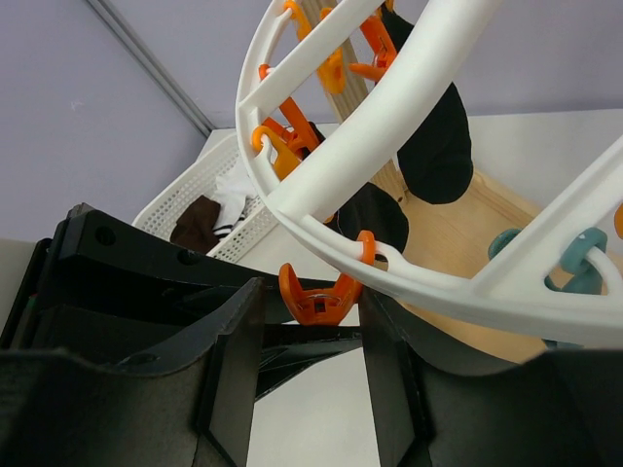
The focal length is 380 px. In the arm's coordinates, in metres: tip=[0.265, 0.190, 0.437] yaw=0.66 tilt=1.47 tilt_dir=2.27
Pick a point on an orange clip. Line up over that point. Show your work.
Orange clip: at (325, 306)
Where the gripper would land: (326, 302)
Error right in the image ≈ -0.001 m
Error up in the image ≈ -0.001 m
Image right, in the arm's axes = (cos(yaw), sin(yaw)) = (cos(0.66), sin(0.66)) = (0.790, 0.613)
Image up, in the arm's axes = (-sin(yaw), cos(yaw)) = (-0.613, 0.790)
Move = error right × image right + error up × image up = -0.001 × (0.790, 0.613) + (-0.001) × (-0.613, 0.790) = (0.000, -0.001) m
New position = tip + move = (0.265, 0.190) + (0.000, -0.001) = (0.265, 0.189) m
Length of the move = √(0.000² + (-0.001)²) = 0.001 m
Lined up before the move (within 0.02 m)? 0.001 < 0.02, so yes
